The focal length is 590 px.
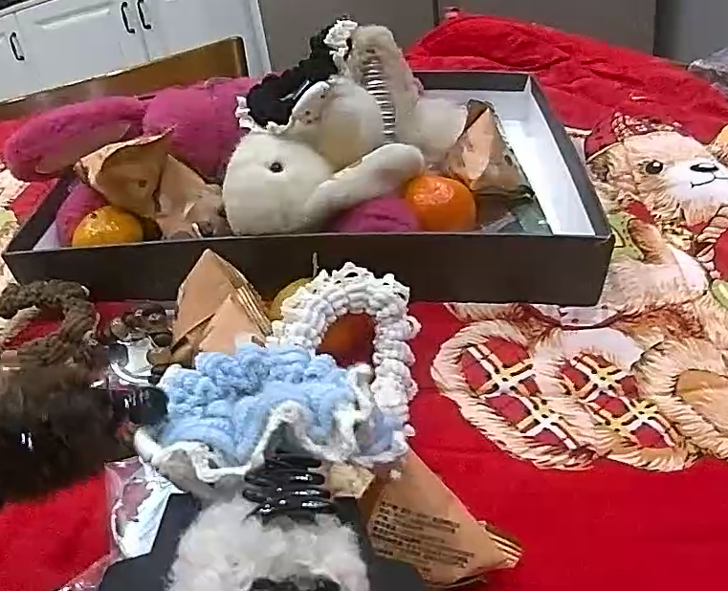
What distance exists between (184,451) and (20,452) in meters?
0.035

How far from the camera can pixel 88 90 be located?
2.192 ft

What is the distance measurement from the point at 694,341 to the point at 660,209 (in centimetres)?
11.4

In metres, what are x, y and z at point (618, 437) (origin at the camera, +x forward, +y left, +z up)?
(0.211, -0.101, -0.052)

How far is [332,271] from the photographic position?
263mm

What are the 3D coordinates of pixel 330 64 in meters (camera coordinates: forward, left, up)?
(0.258, 0.012, 0.107)

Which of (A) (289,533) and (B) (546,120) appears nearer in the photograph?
(A) (289,533)

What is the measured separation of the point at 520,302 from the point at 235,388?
0.182 meters

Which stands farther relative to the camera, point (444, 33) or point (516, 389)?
point (444, 33)

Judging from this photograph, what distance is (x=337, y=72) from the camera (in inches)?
10.25

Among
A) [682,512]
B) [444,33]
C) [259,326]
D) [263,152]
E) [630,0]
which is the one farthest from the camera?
[630,0]

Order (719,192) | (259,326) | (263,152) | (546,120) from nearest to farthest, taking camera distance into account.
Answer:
(259,326)
(263,152)
(719,192)
(546,120)

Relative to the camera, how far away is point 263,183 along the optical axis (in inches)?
10.06

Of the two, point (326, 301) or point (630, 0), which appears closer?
point (326, 301)

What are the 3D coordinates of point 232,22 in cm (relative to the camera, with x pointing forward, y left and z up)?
(159.5, 35.8, 82.5)

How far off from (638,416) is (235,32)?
1.698 m

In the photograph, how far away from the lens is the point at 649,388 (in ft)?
0.754

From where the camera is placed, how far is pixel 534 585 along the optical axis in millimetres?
169

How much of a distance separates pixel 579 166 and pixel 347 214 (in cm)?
13.5

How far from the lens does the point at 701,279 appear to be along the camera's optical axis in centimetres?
27.7

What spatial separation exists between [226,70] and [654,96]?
444 mm

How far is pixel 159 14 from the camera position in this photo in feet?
5.168

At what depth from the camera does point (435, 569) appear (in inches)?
6.11
